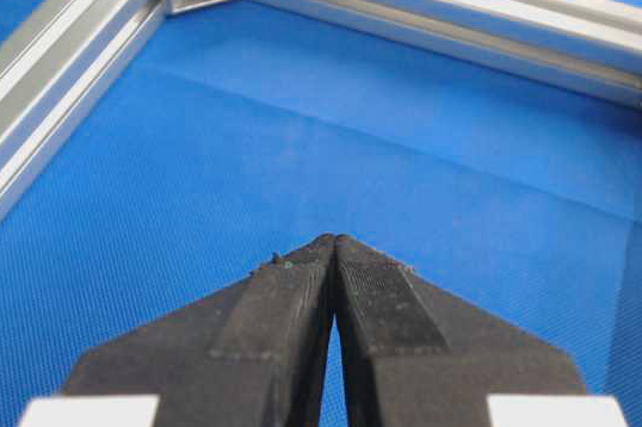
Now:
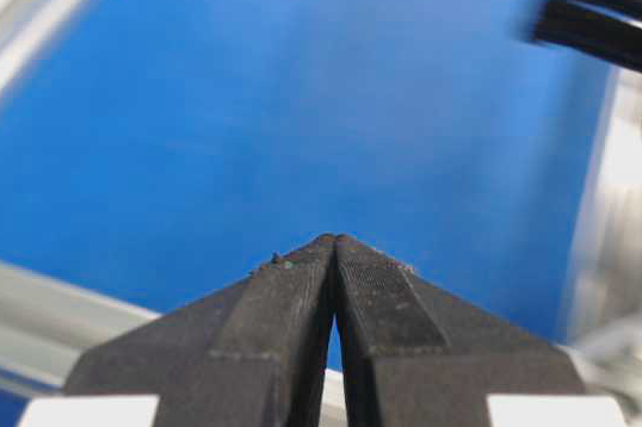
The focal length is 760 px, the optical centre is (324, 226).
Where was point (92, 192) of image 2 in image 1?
out of view
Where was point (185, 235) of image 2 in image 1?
out of view
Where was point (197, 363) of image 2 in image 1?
on the gripper
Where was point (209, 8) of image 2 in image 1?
[158, 232]
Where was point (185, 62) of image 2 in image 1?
[118, 321]
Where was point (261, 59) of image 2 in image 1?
hidden
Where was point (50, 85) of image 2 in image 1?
out of view
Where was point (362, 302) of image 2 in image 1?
on the gripper
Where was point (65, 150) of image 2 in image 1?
out of view
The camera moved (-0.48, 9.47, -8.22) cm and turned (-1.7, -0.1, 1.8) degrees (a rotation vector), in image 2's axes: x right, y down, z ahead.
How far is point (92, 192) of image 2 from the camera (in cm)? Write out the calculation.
In image 1: out of view, so can't triangulate
Estimated depth ≈ 28.2 cm
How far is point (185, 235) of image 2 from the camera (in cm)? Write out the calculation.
In image 1: out of view, so can't triangulate
Estimated depth ≈ 27.2 cm
